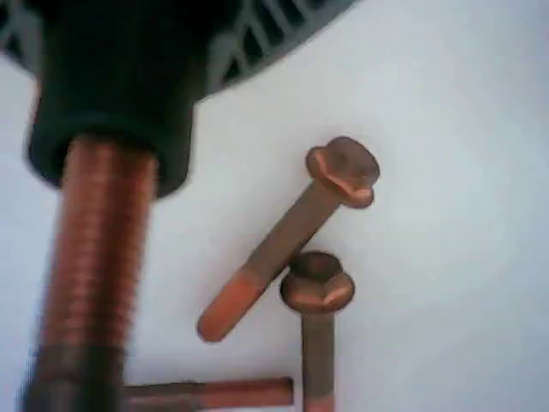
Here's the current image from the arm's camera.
In this image, is the spot at (x=392, y=348) over 10cm away from the camera?
A: No
B: Yes
Answer: B
What depth does the camera see the spot at (x=389, y=356) at?
A: 30.3cm
B: 19.3cm
Answer: B
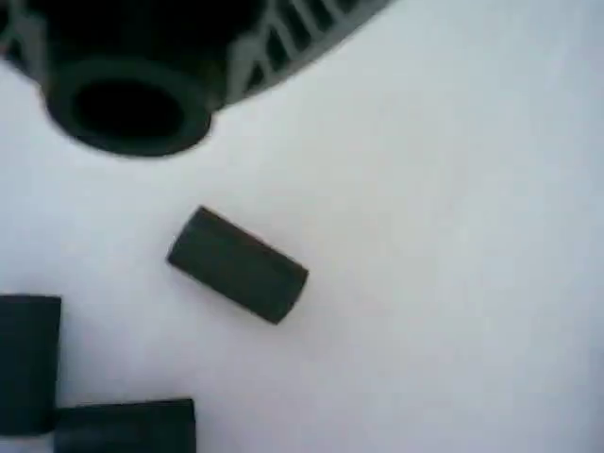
In this image, is the spot at (x=488, y=211) over 60cm away from the camera?
A: Yes
B: No
Answer: B
What depth does the camera see the spot at (x=8, y=115) at?
A: 52.9cm
B: 28.0cm
Answer: B
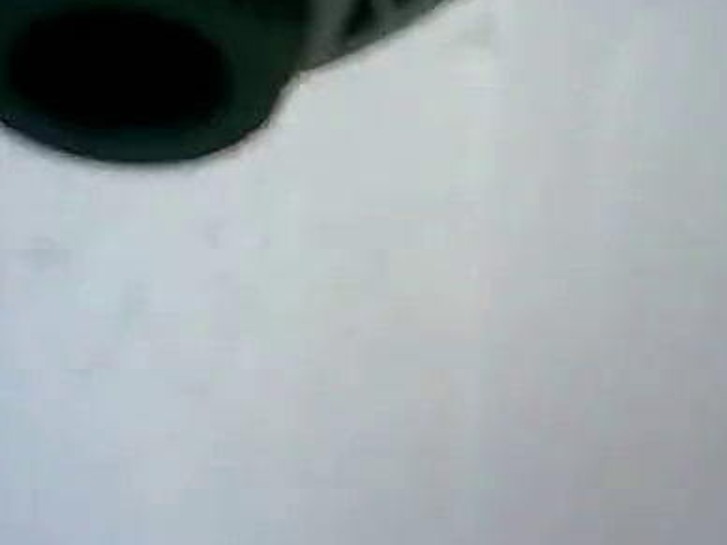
In this image, is the spot at (x=623, y=266) over 10cm away from the camera?
A: Yes
B: No
Answer: A
What depth does the camera see the spot at (x=122, y=208) at?
A: 26.1cm
B: 52.3cm
Answer: A
